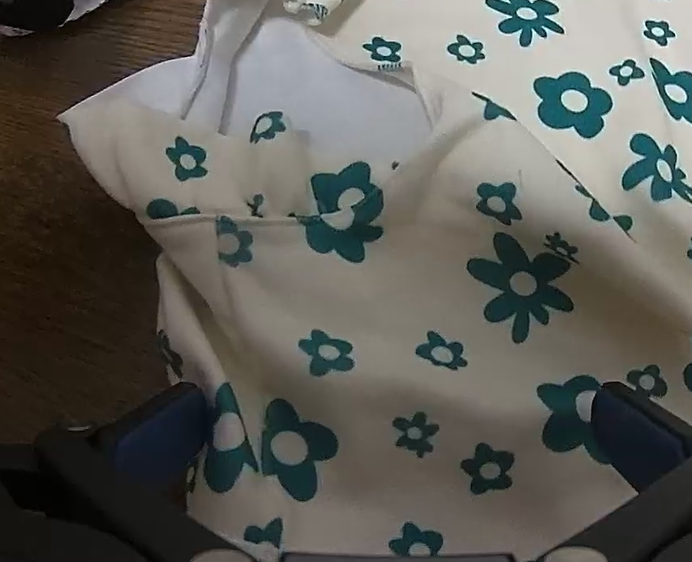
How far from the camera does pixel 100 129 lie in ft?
0.547

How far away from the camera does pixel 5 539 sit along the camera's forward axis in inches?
2.27

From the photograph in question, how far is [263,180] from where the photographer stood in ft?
0.571

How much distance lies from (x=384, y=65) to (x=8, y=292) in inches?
6.00

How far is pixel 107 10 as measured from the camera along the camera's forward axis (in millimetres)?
229

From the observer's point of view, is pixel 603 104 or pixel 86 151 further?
pixel 603 104

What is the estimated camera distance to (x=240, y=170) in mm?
178

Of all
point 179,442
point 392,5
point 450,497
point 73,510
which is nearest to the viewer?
point 73,510

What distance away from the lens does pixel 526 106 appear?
0.200 meters

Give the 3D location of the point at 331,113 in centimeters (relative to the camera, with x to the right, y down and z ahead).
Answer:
(-0.5, -5.7, 20.2)

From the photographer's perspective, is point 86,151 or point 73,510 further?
point 86,151

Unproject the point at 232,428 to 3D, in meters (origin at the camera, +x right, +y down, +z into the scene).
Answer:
(-0.030, 0.038, 0.153)

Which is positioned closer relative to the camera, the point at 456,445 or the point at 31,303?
the point at 456,445

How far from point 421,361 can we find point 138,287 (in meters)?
0.090

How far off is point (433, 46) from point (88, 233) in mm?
140

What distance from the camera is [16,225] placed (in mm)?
193

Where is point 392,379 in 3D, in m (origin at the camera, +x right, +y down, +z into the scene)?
(0.012, 0.026, 0.159)

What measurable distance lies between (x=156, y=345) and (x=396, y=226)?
81mm

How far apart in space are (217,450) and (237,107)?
117 mm

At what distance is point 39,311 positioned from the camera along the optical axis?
0.182 meters

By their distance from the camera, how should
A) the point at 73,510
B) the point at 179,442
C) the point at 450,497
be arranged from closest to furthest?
the point at 73,510 → the point at 179,442 → the point at 450,497

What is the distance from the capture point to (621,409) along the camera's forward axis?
11.4cm
